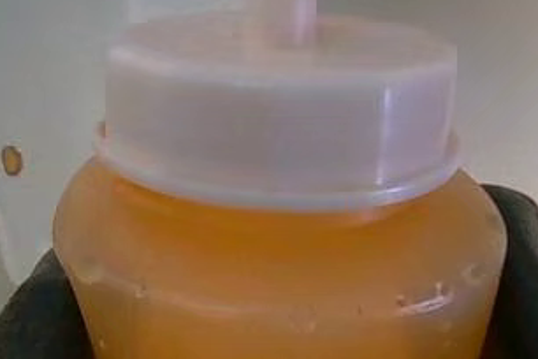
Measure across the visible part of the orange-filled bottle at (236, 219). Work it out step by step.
True size ≈ 4.3 cm
Edge pixels: (57, 219), (500, 219)
Size in the image = 500 - 57 = 443 px
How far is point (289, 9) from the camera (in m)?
0.063
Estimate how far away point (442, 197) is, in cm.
6.7
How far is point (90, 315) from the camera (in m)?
0.065
